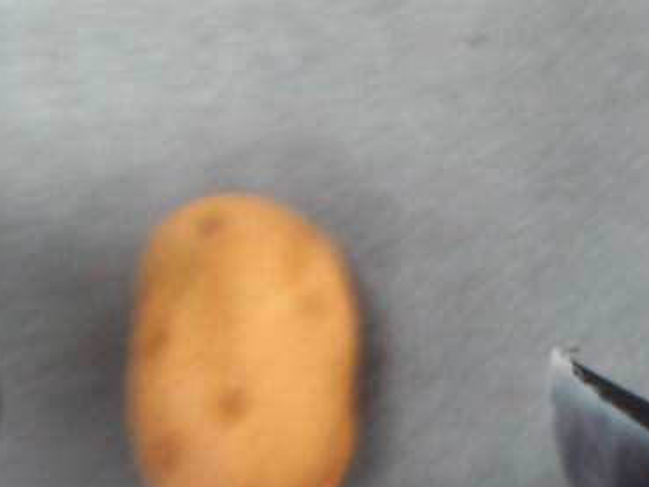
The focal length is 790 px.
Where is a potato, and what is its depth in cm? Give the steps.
Pixel: (241, 382)
Edges: (129, 369), (356, 374)
Size in pixels = √((356 - 129)² + (374 - 369)²) = 227 px
Physical size ≈ 5.6 cm
Distance = focal length × physical size / size in pixels = 790 × 5.6 / 227 = 19.5 cm
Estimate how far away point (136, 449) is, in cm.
22.7
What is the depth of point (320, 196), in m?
0.26
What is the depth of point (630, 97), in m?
0.27
